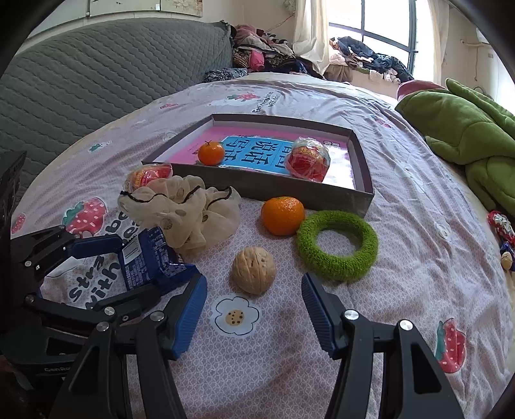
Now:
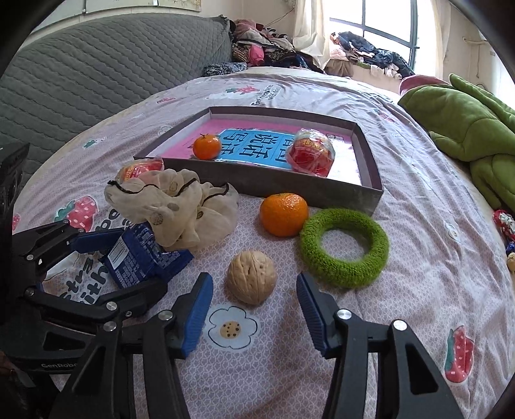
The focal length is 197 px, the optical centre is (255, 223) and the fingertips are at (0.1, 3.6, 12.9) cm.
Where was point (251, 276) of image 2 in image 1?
[254, 268]
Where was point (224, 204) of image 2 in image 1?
[227, 208]
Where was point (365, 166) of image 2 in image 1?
[359, 171]
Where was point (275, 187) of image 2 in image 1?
[274, 191]
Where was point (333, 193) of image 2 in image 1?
[328, 196]
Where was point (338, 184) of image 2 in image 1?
[333, 188]
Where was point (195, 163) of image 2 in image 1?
[200, 168]
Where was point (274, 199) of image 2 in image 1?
[274, 202]
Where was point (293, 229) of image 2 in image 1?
[291, 228]
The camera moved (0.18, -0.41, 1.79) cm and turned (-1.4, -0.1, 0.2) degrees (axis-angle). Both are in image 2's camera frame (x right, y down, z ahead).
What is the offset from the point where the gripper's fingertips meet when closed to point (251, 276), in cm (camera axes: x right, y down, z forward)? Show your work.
Same point in image 1: (254, 268)
Lens distortion: too large to triangulate
Estimated depth: about 11.5 cm
Right of the camera = (x - centre x) * depth / focal length = (251 - 255) * 11.5 / 197 = -0.2 cm
Down from the camera = (y - centre y) * depth / focal length = (276 - 223) * 11.5 / 197 = 3.1 cm
Offset = (right, down, depth) - fingertips = (-0.2, 3.1, 11.5) - (0.1, 3.6, 12.9) = (-0.3, -0.5, -1.4) cm
If I closed now, would that point be between the fingertips? yes
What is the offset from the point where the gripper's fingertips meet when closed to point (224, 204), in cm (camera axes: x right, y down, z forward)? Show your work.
Same point in image 1: (227, 208)
Lens distortion: small
With the camera's turn undone = (227, 208) rotated by (1.4, 0.1, -0.2) degrees = (227, 203)
Shift in x = 227 - 224 = 3 px, too small to triangulate
Estimated depth: about 15.1 cm
Right of the camera = (x - centre x) * depth / focal length = (224 - 255) * 15.1 / 197 = -2.4 cm
Down from the camera = (y - centre y) * depth / focal length = (204 - 223) * 15.1 / 197 = -1.5 cm
Offset = (right, down, depth) - fingertips = (-2.4, -1.5, 15.1) - (0.1, 3.6, 12.9) = (-2.5, -5.1, 2.2) cm
If I closed now, would that point be between the fingertips? no
